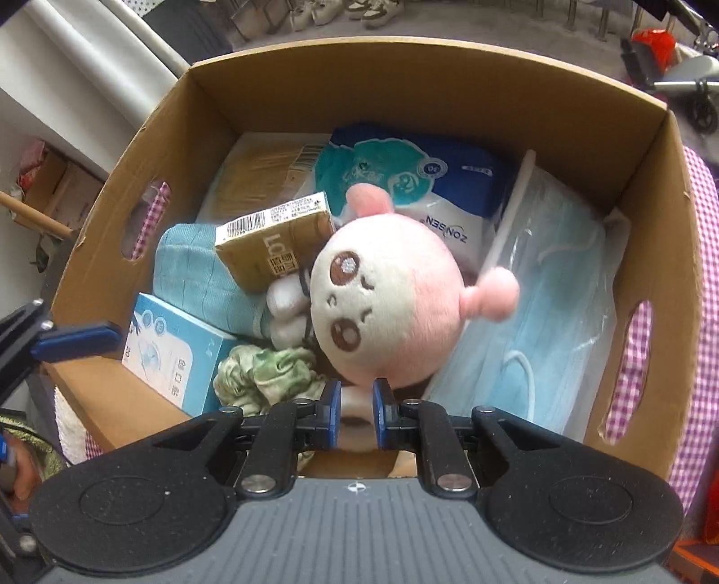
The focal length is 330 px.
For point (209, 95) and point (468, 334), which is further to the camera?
point (209, 95)

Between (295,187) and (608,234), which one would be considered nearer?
(608,234)

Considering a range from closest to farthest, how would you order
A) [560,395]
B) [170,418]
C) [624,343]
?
[624,343] < [560,395] < [170,418]

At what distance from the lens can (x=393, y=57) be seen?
0.527 feet

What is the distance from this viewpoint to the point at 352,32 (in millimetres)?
1044

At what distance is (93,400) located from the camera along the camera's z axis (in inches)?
6.22

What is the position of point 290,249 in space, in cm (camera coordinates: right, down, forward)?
(-4.0, -3.4, 19.5)

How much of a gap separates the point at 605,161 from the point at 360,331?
18.6cm

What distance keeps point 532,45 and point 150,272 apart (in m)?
1.343

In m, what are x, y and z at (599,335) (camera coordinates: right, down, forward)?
(0.142, 0.017, 0.159)

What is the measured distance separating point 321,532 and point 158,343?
239 millimetres

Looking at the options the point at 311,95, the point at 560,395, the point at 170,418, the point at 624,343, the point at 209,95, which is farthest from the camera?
the point at 209,95

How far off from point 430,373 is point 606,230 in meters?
0.151

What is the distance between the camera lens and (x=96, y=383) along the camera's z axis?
0.593ft

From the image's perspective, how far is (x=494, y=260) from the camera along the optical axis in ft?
0.583

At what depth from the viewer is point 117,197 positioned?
20.8 centimetres

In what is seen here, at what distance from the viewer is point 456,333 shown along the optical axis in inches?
6.29

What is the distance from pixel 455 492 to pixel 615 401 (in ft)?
0.447

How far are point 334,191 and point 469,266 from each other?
102 mm

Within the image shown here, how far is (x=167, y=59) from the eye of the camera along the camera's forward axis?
0.729 metres

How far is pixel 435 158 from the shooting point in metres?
0.203

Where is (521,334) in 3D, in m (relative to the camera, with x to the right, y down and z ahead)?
(0.094, 0.016, 0.177)

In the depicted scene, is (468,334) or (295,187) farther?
(295,187)
